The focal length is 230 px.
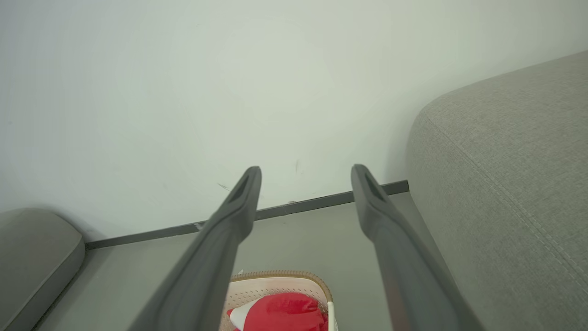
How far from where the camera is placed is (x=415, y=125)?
434 millimetres

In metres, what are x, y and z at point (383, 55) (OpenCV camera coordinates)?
(0.185, -0.223, 0.464)

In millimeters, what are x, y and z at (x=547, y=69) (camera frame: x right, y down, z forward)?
(391, -145, 328)

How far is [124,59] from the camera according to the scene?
0.515 meters

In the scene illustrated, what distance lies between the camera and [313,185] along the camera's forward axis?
0.692 m

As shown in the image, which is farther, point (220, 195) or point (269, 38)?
point (220, 195)

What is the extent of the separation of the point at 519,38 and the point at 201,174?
0.830 m

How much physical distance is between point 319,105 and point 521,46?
415 millimetres

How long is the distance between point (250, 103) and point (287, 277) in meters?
0.398

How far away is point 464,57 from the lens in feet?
1.476

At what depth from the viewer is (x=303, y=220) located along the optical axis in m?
0.729

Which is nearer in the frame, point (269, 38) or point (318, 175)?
point (269, 38)

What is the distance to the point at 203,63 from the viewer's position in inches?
19.96

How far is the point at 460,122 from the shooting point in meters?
0.328

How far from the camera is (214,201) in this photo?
30.30 inches

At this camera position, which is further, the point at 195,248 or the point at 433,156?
the point at 433,156

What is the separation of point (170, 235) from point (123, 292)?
0.763 ft

